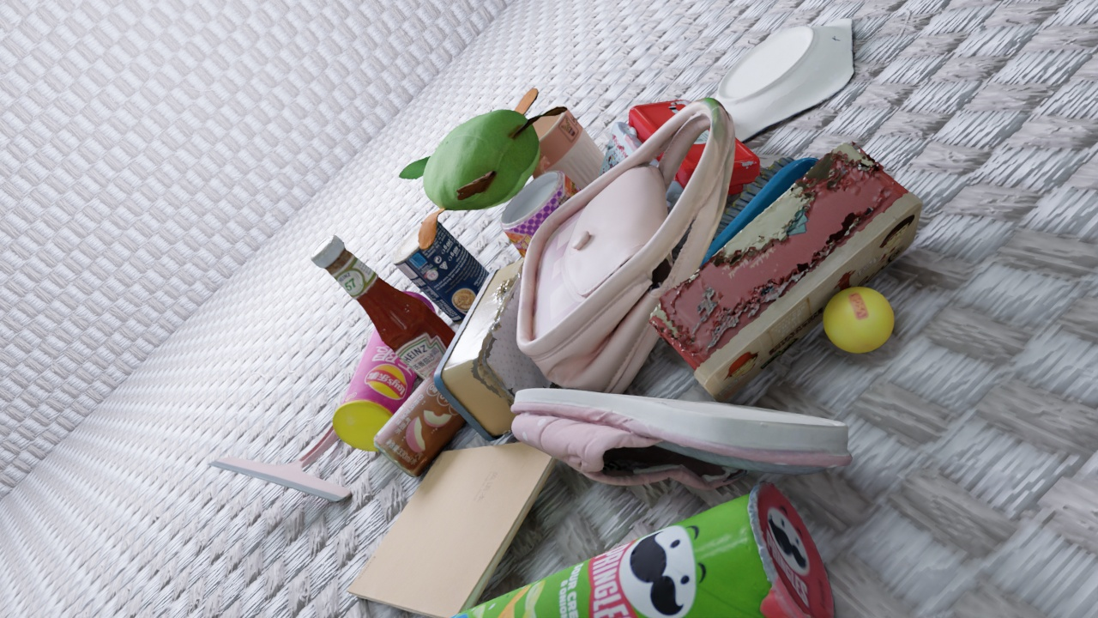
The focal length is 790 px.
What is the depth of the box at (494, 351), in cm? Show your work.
Endpoints: (521, 259), (489, 440)
Physical span ≈ 16.4 cm
Span in the image = √((521 − 489)² + (440 − 259)²) = 184 px
Depth = focal length × physical span / span in the image = 790 × 16.4 / 184 = 70.4 cm
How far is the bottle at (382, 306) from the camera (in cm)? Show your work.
Endpoints: (325, 242), (439, 362)
Physical span ≈ 16.6 cm
Span in the image = √((439 − 325)² + (362 − 242)²) = 166 px
Depth = focal length × physical span / span in the image = 790 × 16.6 / 166 = 79.0 cm
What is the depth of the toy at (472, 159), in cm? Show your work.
Endpoints: (419, 247), (564, 107)
Physical span ≈ 22.2 cm
Span in the image = √((564 − 419)² + (247 − 107)²) = 202 px
Depth = focal length × physical span / span in the image = 790 × 22.2 / 202 = 86.8 cm
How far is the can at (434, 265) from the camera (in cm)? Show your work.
Endpoints: (406, 237), (472, 303)
Physical span ≈ 11.3 cm
Span in the image = √((472 − 406)² + (303 − 237)²) = 93 px
Depth = focal length × physical span / span in the image = 790 × 11.3 / 93 = 96.0 cm
